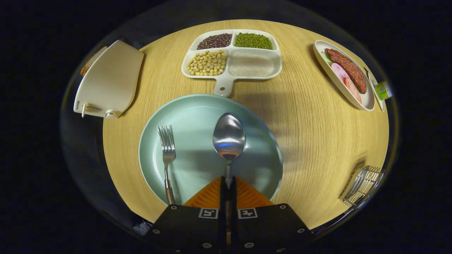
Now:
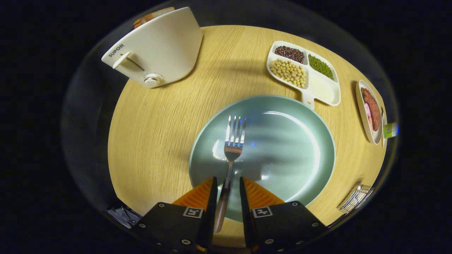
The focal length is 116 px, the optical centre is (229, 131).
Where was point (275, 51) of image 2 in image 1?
[198, 47]
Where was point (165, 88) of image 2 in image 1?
[125, 115]
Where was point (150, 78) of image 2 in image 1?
[108, 114]
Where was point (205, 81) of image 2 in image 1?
[145, 101]
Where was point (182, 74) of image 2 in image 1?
[128, 101]
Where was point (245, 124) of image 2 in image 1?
[170, 131]
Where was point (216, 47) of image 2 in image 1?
[152, 65]
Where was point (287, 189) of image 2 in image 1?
hidden
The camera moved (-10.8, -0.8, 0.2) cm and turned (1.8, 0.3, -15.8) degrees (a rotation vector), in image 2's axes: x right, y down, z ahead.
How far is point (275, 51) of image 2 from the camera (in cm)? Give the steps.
Match in image 1: (198, 47)
Lens distortion: too large to triangulate
Depth ≈ 16.8 cm
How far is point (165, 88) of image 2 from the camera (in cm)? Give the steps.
Match in image 1: (125, 115)
Lens distortion: too large to triangulate
Depth ≈ 19.5 cm
